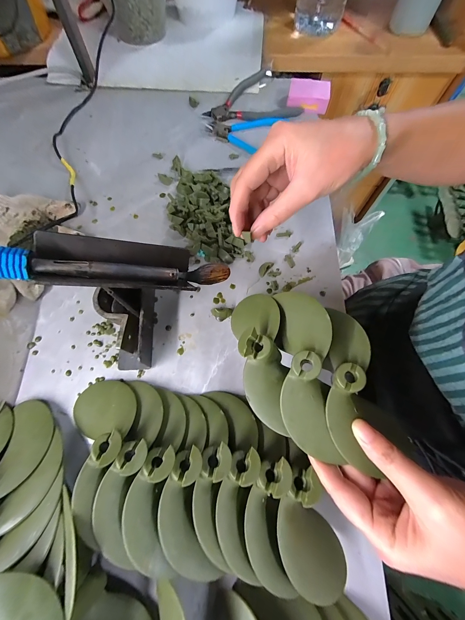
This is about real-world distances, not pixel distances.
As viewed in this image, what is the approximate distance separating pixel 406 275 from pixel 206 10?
678 millimetres

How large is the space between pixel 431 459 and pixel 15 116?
841 mm

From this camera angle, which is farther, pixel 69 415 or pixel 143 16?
pixel 143 16

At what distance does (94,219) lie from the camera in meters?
0.360

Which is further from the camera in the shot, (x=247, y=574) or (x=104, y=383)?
(x=104, y=383)

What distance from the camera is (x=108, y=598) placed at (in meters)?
0.193

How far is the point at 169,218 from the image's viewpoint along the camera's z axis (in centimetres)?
34.7

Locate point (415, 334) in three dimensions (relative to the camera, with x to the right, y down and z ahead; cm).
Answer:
(21.7, 2.9, 28.0)

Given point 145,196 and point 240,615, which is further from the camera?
point 145,196

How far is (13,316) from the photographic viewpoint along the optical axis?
0.303m

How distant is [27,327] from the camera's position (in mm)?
298

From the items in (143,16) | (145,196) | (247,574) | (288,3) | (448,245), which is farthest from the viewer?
(448,245)

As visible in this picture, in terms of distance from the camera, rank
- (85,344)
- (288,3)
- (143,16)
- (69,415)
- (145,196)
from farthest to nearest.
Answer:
(288,3) > (143,16) > (145,196) > (85,344) > (69,415)

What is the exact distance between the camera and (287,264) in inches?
12.81

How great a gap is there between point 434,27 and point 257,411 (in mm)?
895

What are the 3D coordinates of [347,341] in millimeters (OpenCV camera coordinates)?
(106, 29, 217)

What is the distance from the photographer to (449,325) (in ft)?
0.759

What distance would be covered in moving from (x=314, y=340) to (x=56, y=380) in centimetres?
28.9

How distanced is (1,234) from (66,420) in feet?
0.933

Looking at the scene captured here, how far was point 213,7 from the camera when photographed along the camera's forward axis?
495 mm

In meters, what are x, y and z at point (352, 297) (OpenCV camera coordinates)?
(0.201, -0.021, 0.396)

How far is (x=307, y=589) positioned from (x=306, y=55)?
0.815 meters

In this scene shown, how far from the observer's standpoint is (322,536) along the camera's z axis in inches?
8.18
